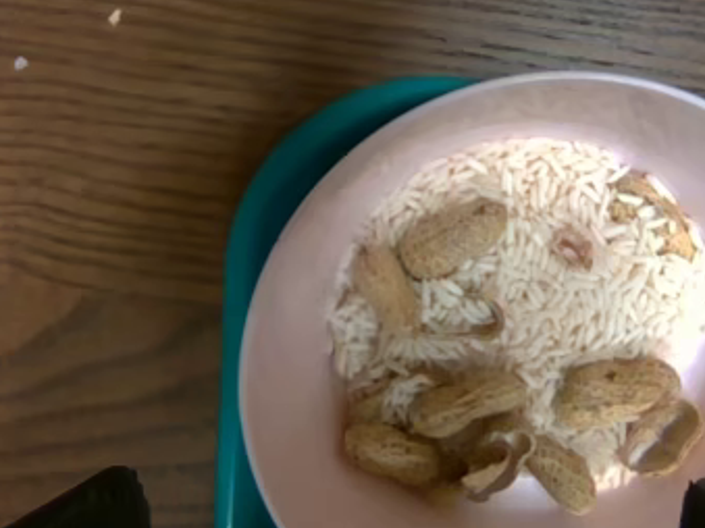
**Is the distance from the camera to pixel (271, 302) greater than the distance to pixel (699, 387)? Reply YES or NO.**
NO

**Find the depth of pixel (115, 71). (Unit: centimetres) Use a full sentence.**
The distance from the camera to pixel (115, 71) comes out to 17.1 centimetres.

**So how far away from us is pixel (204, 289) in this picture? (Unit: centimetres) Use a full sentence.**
In camera coordinates, pixel (204, 289) has a depth of 18.0 centimetres.

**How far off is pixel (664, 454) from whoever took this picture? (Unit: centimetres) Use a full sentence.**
The photo places pixel (664, 454) at a depth of 16.0 centimetres.

